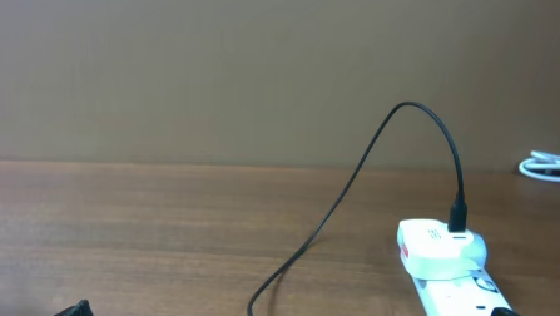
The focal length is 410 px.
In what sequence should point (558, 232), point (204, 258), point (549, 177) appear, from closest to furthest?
point (204, 258) < point (558, 232) < point (549, 177)

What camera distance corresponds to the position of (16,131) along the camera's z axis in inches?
25.85

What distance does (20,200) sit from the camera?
54.7 centimetres

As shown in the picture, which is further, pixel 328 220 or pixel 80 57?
pixel 80 57

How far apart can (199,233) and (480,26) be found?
0.45 m

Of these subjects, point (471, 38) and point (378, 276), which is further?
point (471, 38)

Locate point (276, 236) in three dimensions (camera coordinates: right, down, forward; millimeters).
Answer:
(-4, 89, 457)

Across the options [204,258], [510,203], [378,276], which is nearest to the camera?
[378,276]

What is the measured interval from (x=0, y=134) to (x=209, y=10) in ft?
1.32

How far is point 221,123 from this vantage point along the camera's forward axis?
623 millimetres

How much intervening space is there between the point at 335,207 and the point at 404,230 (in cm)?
12.9

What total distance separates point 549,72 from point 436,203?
245 millimetres

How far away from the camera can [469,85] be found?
22.40 inches

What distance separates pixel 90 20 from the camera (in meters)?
0.58

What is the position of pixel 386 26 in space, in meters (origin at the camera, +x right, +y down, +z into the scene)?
(0.143, -0.174, 0.548)

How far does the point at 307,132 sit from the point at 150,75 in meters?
0.24

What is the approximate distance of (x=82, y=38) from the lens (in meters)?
0.59

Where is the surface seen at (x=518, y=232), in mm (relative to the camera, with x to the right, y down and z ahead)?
(274, 86, 455)

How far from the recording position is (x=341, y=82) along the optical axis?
582 millimetres

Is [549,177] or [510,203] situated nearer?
[510,203]

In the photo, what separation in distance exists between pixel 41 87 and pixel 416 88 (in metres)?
0.56

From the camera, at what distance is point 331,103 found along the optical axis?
0.60 metres

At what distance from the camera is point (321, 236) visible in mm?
456
